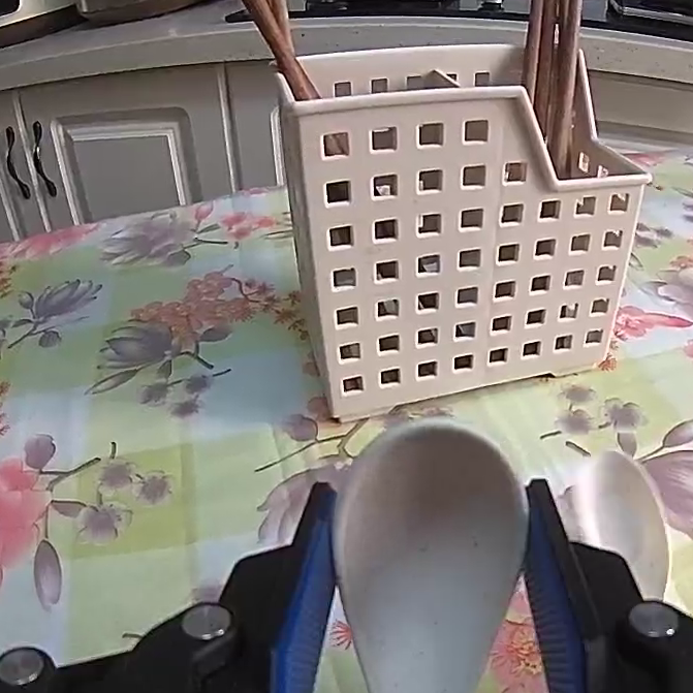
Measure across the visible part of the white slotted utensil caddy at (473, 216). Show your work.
True span ≈ 16.2 cm
Edges: (448, 46), (498, 383)
Apparent span = √((498 - 448)² + (383 - 46)²) = 341 px
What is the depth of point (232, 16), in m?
0.749
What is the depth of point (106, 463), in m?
0.266
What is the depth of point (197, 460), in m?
0.270
